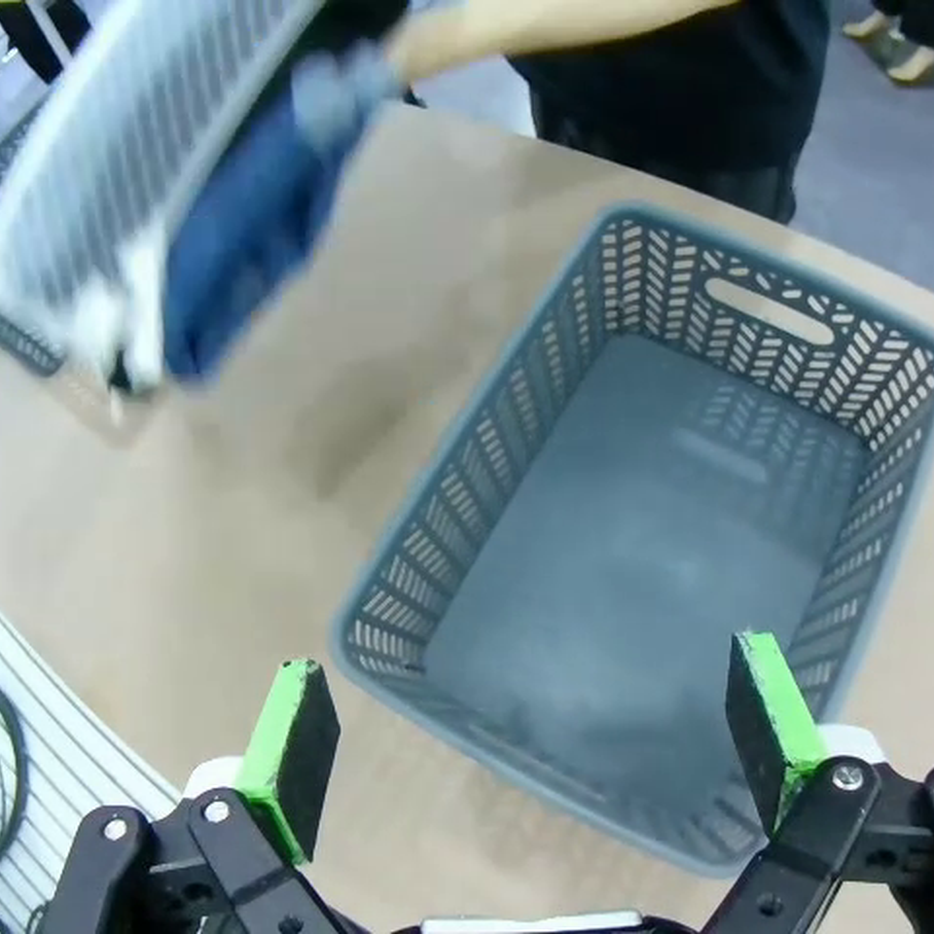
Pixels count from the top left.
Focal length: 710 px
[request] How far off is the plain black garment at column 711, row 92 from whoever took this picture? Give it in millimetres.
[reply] 578 mm.
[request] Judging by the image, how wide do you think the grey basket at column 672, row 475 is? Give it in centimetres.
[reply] 22.2 cm.
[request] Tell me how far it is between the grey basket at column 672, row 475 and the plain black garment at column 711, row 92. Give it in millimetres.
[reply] 381 mm.
